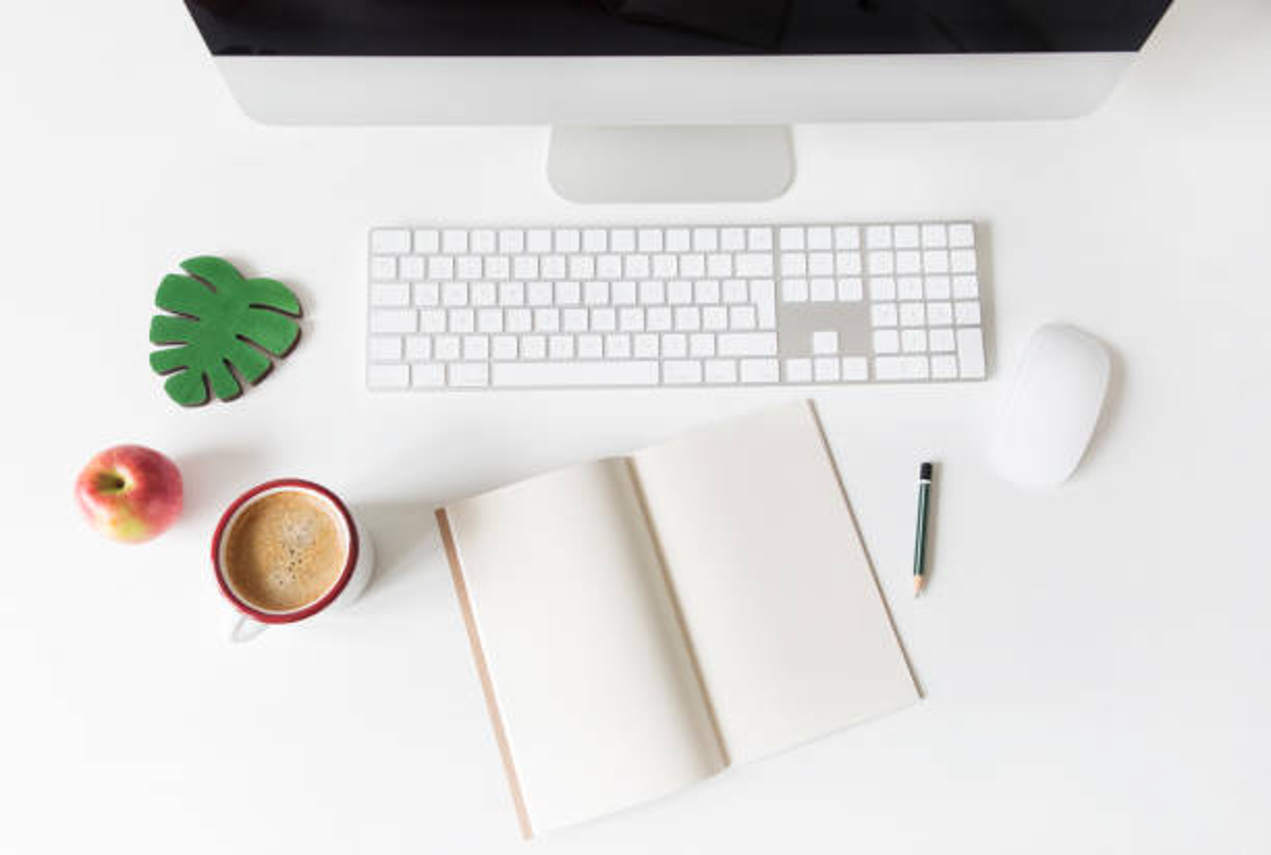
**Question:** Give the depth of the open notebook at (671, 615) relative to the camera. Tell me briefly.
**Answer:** Looking through the camera, the open notebook at (671, 615) is about 0.796 m away.

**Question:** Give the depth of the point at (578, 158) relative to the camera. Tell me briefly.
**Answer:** Looking through the camera, the point at (578, 158) is about 0.867 m away.

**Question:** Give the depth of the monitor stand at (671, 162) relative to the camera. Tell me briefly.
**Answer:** Looking through the camera, the monitor stand at (671, 162) is about 0.869 m away.

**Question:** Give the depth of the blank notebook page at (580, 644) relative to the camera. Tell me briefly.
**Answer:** Looking through the camera, the blank notebook page at (580, 644) is about 0.780 m away.

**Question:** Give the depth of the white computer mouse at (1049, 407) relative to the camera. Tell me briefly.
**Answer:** Looking through the camera, the white computer mouse at (1049, 407) is about 0.814 m away.

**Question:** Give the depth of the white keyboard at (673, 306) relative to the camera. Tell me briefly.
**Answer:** Looking through the camera, the white keyboard at (673, 306) is about 0.843 m away.

